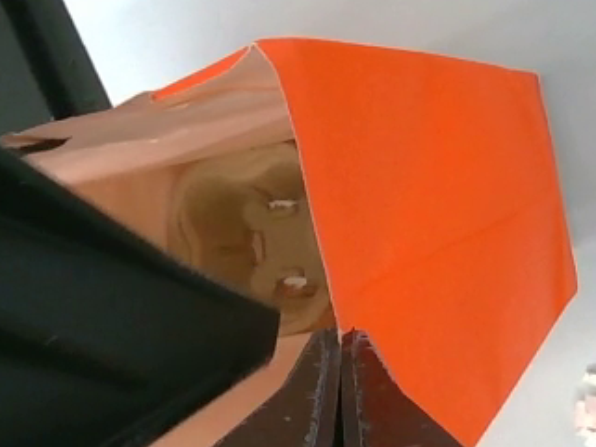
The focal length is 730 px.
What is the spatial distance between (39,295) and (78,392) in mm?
20

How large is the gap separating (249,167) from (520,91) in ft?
0.497

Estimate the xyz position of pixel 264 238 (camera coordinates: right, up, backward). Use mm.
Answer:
(-19, -9, -432)

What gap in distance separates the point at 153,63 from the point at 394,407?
40.4 centimetres

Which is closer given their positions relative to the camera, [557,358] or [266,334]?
[266,334]

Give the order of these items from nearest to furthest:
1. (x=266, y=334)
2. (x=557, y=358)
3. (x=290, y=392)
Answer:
1. (x=290, y=392)
2. (x=266, y=334)
3. (x=557, y=358)

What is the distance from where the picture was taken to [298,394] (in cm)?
10.4

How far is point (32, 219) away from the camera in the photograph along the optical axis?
0.423 feet

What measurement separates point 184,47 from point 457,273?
11.40 inches

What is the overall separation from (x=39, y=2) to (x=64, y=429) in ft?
1.401

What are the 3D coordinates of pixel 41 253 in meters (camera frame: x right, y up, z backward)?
(-0.045, -0.005, -0.130)

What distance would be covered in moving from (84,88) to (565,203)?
1.029 ft

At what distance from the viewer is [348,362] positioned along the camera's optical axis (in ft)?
0.393

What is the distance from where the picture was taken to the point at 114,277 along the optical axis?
141 millimetres

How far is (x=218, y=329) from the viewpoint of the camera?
16.0 cm

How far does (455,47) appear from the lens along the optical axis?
0.406 metres

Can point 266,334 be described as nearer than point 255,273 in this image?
Yes

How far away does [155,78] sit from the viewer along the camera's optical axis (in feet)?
1.538

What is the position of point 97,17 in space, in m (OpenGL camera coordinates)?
(-0.127, 0.131, -0.476)

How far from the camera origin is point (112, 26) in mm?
474

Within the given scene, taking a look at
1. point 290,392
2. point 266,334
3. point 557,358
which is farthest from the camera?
point 557,358

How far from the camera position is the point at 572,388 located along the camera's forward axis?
1.330ft

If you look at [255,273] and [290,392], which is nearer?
[290,392]
